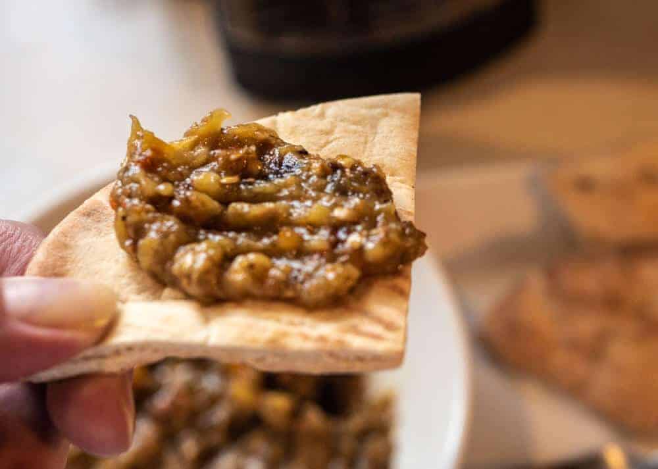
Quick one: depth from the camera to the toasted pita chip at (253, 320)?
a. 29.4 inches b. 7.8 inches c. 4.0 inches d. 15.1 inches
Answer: b
